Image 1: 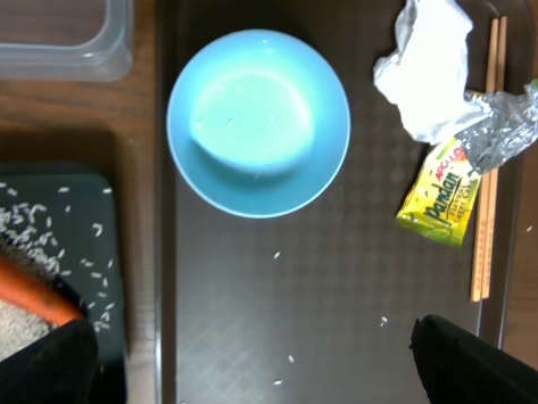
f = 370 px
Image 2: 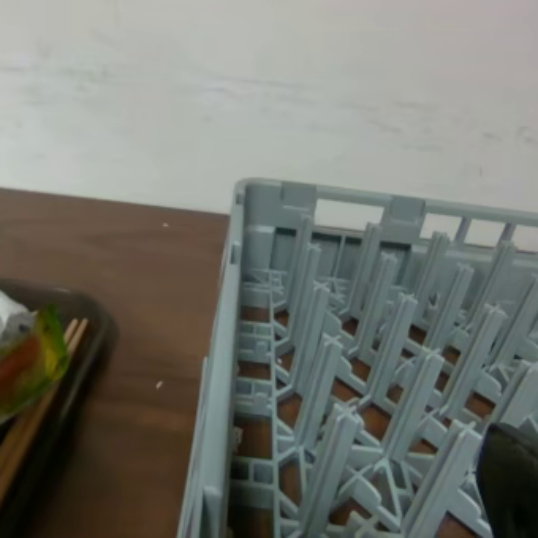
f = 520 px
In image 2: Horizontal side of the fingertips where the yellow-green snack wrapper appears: left
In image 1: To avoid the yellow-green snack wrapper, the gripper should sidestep left.
